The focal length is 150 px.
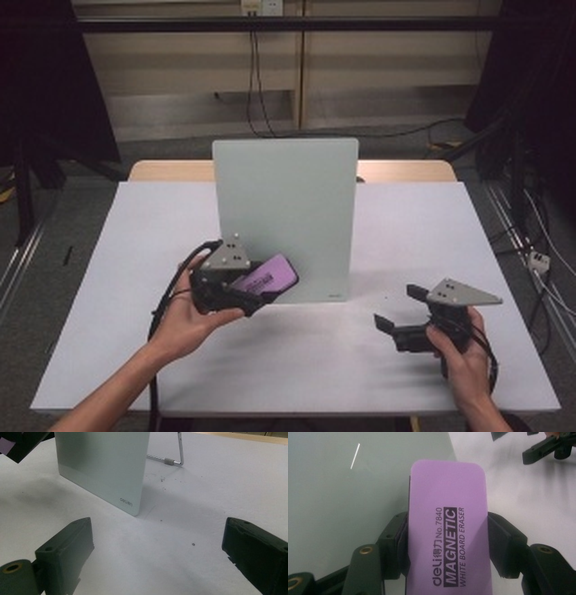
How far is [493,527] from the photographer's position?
0.257ft

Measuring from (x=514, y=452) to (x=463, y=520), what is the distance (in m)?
0.319

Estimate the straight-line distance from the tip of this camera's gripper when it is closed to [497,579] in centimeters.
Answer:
11.4

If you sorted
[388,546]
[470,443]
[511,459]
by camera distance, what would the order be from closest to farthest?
1. [388,546]
2. [511,459]
3. [470,443]

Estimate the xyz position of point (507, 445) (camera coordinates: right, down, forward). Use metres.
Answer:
(0.173, -0.155, 0.335)

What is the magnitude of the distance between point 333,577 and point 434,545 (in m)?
0.047

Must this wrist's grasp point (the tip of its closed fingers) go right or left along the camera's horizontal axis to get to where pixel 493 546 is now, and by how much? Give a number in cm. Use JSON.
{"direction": "right", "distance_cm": 2.3}

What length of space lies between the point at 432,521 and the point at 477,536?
0.086ft

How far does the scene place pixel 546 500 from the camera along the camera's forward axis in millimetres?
238

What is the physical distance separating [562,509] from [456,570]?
24.3 cm

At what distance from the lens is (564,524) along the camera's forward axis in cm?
21.0

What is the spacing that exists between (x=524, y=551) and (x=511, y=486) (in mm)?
229

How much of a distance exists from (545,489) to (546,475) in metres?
0.042

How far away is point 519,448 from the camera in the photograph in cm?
32.6

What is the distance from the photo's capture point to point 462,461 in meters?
0.310

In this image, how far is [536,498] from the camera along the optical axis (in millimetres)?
240

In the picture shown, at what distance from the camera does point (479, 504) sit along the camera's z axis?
0.086 m

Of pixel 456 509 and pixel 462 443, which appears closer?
pixel 456 509

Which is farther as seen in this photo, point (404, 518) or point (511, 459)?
point (511, 459)

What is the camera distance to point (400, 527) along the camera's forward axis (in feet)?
0.255

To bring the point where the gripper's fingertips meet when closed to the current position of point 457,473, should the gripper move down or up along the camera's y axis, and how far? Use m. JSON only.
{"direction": "up", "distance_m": 0.032}

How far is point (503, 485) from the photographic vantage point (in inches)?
10.34

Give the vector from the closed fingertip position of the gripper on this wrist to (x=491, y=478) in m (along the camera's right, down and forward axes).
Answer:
(0.101, -0.073, 0.161)

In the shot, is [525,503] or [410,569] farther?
[525,503]

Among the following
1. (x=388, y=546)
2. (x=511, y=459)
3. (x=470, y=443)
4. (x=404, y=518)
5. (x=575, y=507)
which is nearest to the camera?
(x=388, y=546)

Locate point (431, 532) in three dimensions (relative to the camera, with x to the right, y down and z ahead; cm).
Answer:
(-0.1, 1.0, 8.0)

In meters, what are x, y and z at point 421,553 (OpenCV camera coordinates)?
(-0.006, 0.021, 0.078)
